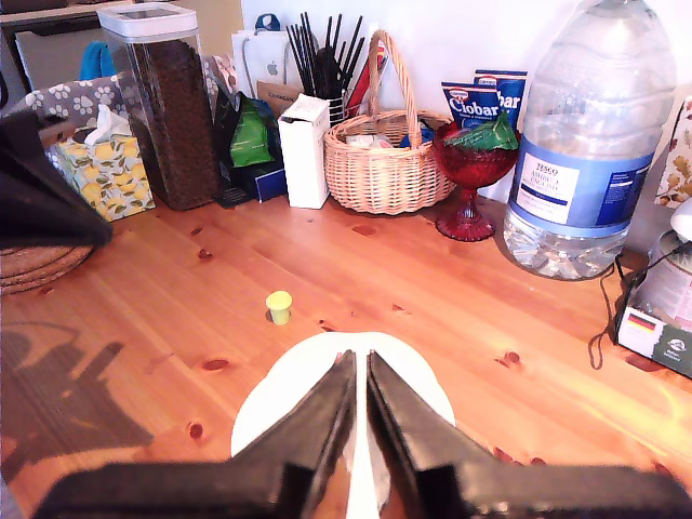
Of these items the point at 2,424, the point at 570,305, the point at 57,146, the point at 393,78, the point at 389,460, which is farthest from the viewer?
the point at 393,78

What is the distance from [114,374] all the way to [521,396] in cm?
42.9

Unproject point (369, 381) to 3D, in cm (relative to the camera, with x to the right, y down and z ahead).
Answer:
(0.4, 2.8, 11.2)

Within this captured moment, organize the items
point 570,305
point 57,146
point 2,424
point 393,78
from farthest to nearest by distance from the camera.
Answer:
1. point 393,78
2. point 57,146
3. point 570,305
4. point 2,424

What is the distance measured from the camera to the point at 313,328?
23.11 inches

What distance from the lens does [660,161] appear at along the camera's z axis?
626mm

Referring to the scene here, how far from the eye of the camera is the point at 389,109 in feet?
2.982

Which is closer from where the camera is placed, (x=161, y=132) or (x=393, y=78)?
(x=161, y=132)

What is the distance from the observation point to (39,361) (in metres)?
0.549

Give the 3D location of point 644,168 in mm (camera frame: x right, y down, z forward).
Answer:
(339, -106, 574)

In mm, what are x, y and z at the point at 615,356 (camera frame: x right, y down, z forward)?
(289, 107, 544)

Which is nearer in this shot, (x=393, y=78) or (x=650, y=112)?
(x=650, y=112)

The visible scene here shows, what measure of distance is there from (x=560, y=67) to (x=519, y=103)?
0.102 m

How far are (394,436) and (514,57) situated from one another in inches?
28.44

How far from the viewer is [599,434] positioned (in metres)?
0.464

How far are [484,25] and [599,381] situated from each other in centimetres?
50.6

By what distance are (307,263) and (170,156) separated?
11.41 inches

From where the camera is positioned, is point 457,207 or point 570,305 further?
point 457,207

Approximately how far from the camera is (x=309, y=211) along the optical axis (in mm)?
822

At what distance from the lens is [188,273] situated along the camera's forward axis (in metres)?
0.684

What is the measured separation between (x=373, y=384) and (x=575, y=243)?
58.3 centimetres

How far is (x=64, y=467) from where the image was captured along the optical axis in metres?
0.441

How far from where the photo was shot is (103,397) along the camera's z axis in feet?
1.663
